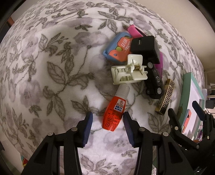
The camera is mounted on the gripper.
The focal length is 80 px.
Operator: Give an estimate of the distance between the point at (157, 77) and the red glue bottle at (114, 114).
[A] 2.0 inches [B] 3.6 inches [C] 6.4 inches
Robot: B
Operator: I'm wondering how far the floral blanket at (53, 67) is from the point at (49, 77).
Robot: 0.7 inches
Operator: Please report the distance between the lens and the point at (157, 77).
[A] 1.0 inches [B] 4.5 inches [C] 1.7 inches [D] 2.8 inches
Robot: B
Operator: Along the camera's depth axis, how much farther is the point at (174, 91) than the red glue bottle at (114, 114)?
[A] 1.4 inches [B] 1.9 inches
Robot: B
Operator: What depth would a depth sensor at the camera report for the floral blanket at (53, 67)?
[A] 9.9 inches [B] 4.7 inches
Robot: B
